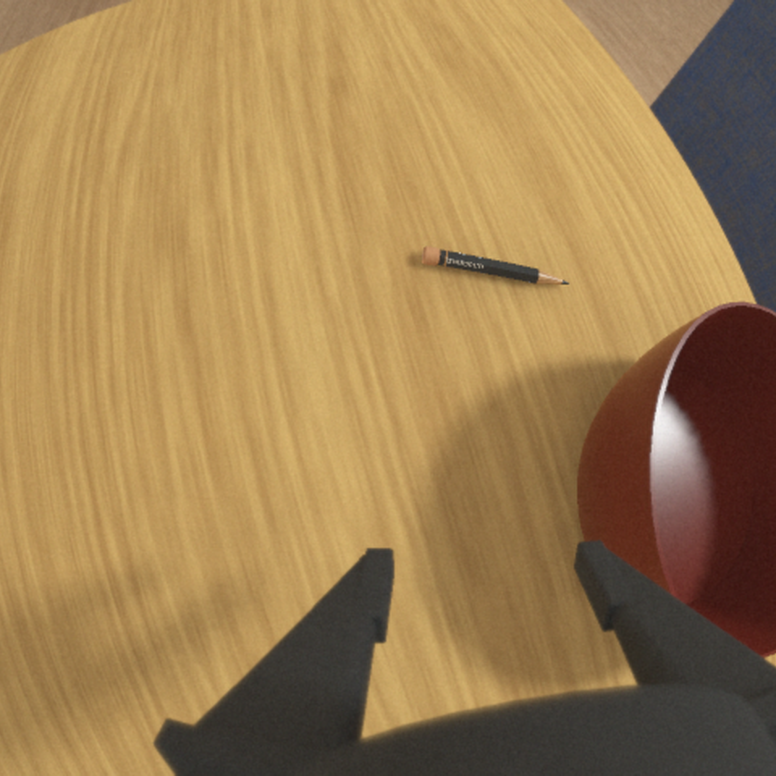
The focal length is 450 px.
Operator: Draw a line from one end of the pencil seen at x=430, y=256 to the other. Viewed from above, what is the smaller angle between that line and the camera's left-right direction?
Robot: 6 deg.
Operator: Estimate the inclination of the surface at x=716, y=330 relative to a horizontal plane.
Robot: 85 deg.
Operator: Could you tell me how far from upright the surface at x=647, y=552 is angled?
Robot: 0 deg.
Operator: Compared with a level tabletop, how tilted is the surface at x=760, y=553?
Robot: 74 deg.
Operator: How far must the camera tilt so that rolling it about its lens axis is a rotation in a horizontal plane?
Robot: 15 deg.
